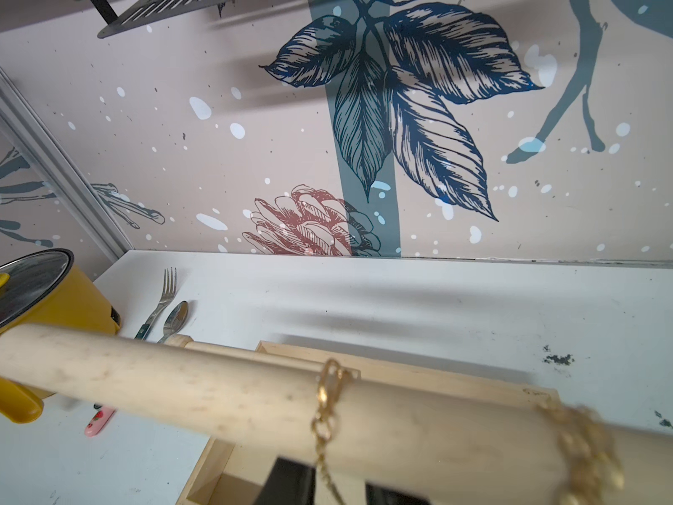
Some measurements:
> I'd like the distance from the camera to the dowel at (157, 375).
0.079 meters
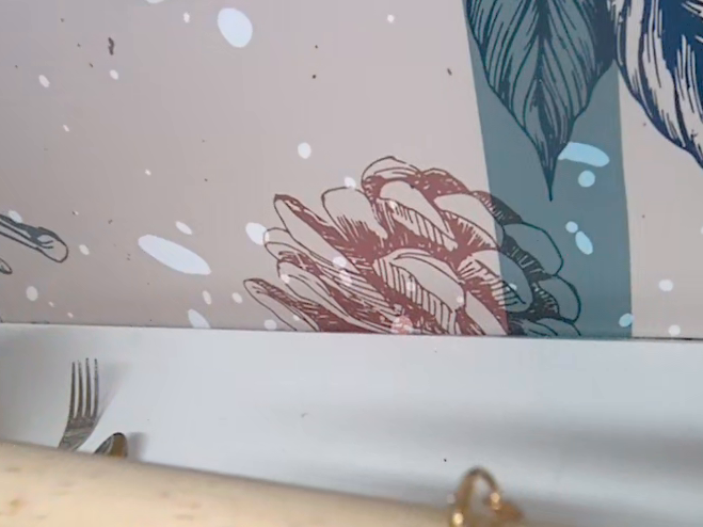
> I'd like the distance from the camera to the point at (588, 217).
0.461 meters
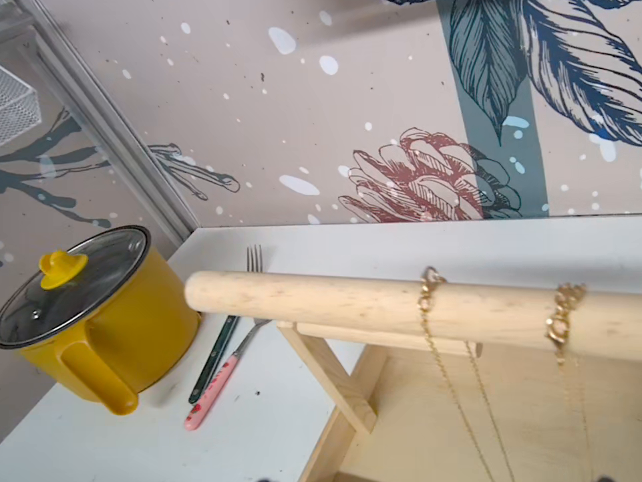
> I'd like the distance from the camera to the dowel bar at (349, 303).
0.167 meters
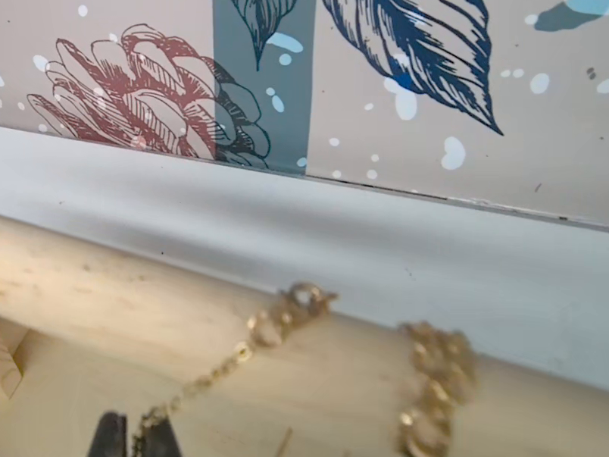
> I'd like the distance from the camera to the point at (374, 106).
0.461 meters
